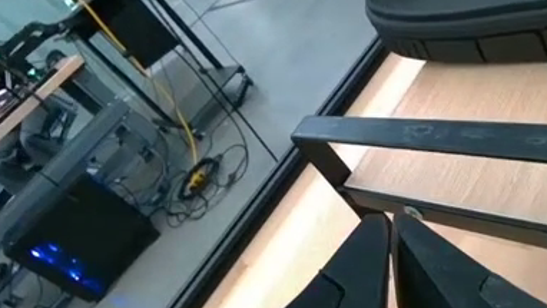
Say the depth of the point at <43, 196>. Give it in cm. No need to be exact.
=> about 238 centimetres
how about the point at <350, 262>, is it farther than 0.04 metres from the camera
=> yep
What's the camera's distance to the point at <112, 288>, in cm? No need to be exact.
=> about 240 centimetres
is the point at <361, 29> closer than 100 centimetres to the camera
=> nope
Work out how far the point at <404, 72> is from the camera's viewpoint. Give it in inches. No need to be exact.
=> about 19 inches
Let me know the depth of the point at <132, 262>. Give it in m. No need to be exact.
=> about 2.47 metres
